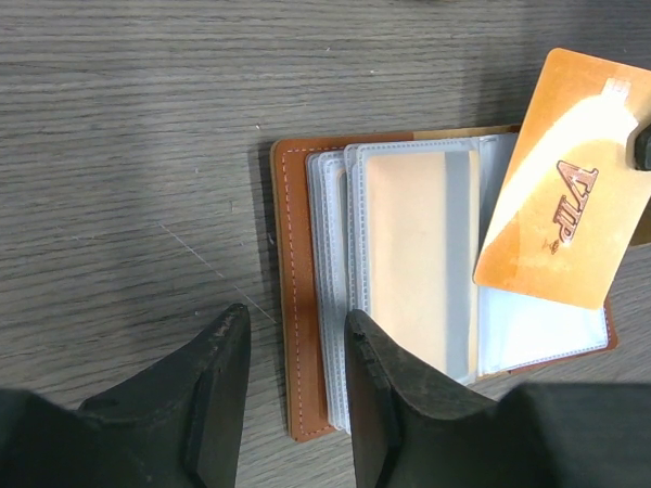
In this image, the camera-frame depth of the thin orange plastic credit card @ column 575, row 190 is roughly 166 millimeters.
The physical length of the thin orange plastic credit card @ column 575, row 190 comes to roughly 84 millimeters.
